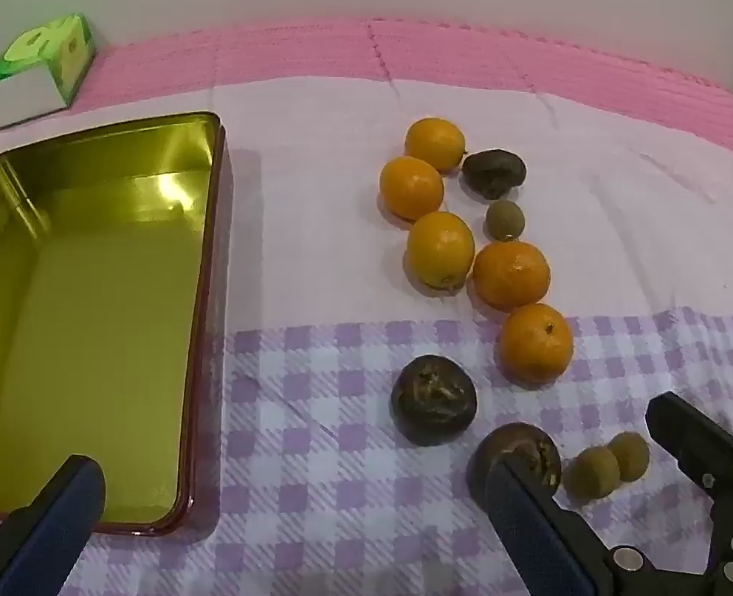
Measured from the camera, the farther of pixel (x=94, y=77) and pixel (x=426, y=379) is pixel (x=94, y=77).
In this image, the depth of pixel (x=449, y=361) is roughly 0.205m.
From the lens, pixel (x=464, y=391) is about 0.194m away.
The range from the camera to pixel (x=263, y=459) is 0.188m.
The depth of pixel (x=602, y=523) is 0.182m.
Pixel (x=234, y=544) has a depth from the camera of 0.165m.
